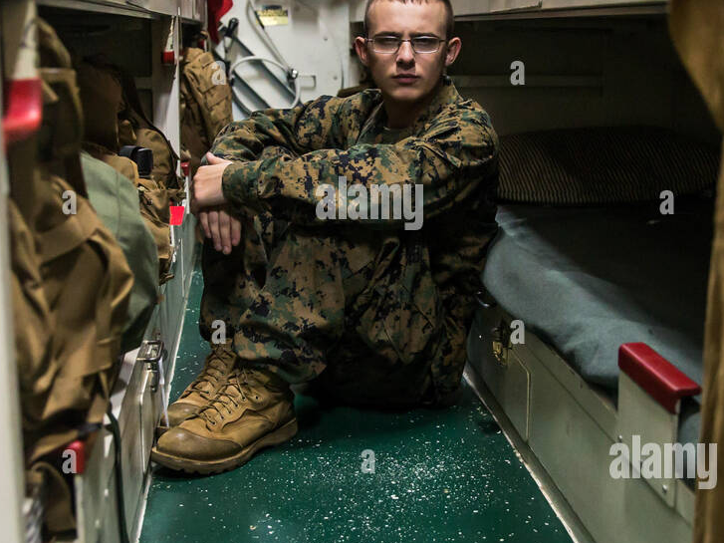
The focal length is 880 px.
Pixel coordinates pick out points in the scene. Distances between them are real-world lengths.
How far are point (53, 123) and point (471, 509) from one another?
40.5 inches

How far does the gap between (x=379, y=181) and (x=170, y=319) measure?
0.81 m

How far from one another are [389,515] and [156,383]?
1.74 feet

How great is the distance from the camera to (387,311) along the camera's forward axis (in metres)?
1.86

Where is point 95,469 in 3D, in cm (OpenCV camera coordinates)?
(-32, 24, 106)

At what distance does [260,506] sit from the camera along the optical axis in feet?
5.21

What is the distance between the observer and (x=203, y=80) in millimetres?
3104

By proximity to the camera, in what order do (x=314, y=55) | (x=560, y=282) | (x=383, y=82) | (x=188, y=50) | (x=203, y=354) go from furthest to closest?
(x=314, y=55), (x=188, y=50), (x=203, y=354), (x=383, y=82), (x=560, y=282)

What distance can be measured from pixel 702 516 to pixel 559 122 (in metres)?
1.90

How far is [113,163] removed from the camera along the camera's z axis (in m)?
1.50

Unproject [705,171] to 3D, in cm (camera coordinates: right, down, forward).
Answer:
(91, -26, 232)

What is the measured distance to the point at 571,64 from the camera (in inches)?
103

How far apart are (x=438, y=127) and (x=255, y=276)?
1.67ft

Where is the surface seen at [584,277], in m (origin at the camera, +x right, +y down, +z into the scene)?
(0.42, 0.01, 1.67)

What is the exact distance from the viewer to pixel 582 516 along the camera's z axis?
4.85ft

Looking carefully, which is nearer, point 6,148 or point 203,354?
point 6,148

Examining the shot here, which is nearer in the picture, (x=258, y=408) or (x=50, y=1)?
(x=50, y=1)

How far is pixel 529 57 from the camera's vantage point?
2.62 meters

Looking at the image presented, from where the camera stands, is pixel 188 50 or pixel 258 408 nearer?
pixel 258 408

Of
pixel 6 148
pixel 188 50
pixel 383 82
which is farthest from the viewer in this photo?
pixel 188 50

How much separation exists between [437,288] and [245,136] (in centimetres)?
56

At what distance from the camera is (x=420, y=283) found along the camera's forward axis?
74.7 inches

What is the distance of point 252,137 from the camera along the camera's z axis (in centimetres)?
202
